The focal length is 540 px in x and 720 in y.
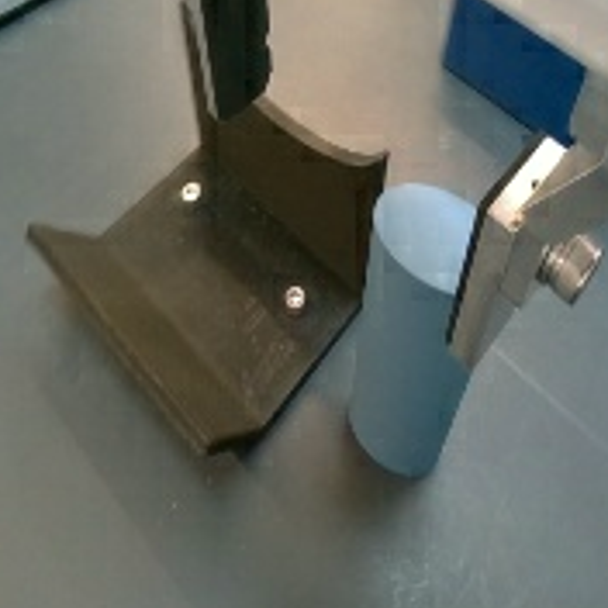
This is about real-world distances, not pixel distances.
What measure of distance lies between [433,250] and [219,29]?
75 mm

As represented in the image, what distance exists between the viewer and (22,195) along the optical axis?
0.300 meters

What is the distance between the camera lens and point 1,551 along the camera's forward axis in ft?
0.714

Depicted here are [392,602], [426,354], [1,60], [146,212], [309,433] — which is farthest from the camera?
[1,60]

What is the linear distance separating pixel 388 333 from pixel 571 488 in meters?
0.117

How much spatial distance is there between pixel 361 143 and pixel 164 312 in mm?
140

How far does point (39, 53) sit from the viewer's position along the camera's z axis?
13.96 inches

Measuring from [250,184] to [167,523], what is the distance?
13.5 centimetres

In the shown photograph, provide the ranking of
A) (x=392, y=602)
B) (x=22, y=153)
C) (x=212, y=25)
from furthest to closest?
1. (x=22, y=153)
2. (x=392, y=602)
3. (x=212, y=25)

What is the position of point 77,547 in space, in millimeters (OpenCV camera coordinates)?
(-91, 74, 218)

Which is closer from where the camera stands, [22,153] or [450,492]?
[450,492]

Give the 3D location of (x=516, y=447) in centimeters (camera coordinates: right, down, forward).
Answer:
(9.5, 4.8, 23.7)

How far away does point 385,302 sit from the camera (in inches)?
6.63

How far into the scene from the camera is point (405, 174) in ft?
1.015

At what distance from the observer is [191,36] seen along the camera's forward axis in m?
0.259

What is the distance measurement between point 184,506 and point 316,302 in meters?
0.092

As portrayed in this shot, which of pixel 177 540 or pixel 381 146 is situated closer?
pixel 177 540

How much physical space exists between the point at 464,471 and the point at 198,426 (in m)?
0.115

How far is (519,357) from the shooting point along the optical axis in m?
0.257

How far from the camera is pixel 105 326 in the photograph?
0.220 metres

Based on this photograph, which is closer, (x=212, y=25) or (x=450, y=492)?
(x=212, y=25)

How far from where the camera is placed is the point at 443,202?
16.5 cm

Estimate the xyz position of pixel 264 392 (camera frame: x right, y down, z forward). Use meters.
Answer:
(-0.017, 0.029, 0.241)
